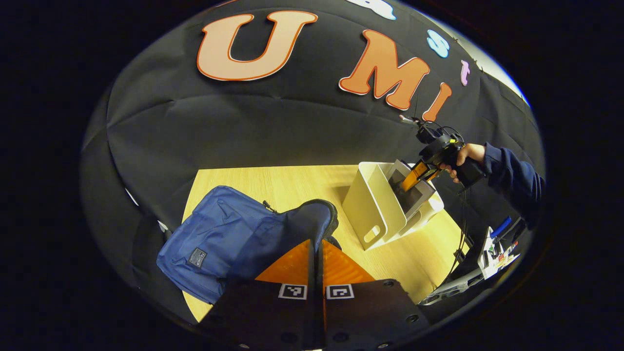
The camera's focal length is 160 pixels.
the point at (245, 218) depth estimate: 34.8 cm
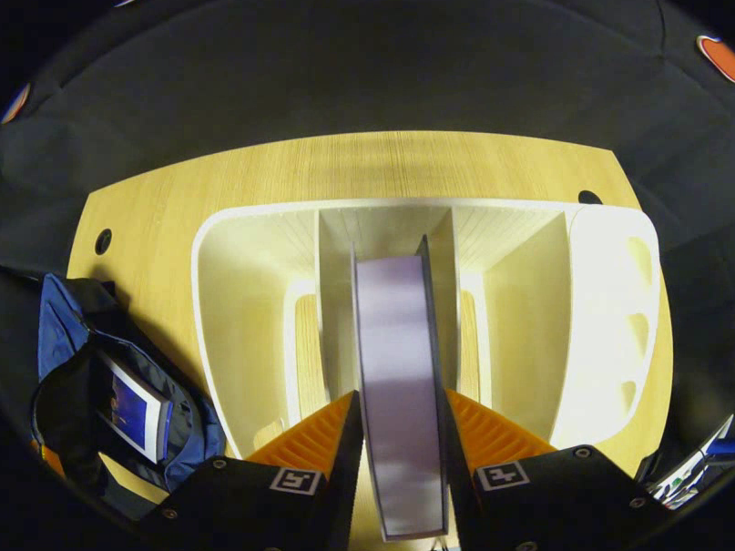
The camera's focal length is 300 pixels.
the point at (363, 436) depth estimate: 13.0 cm
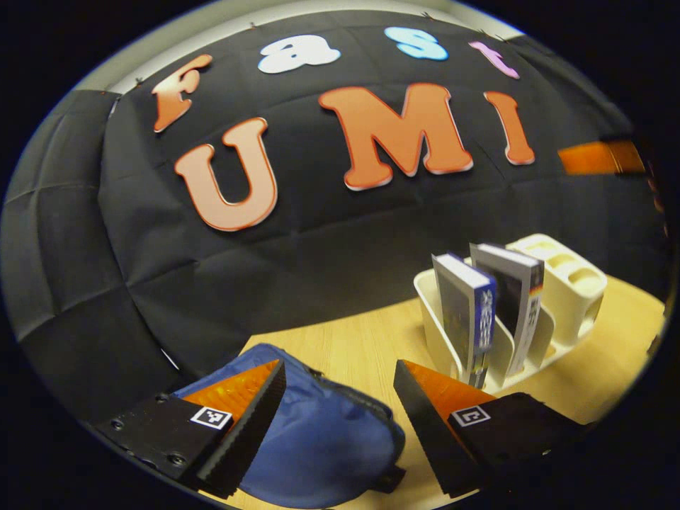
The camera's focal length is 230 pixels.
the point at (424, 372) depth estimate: 11.5 cm
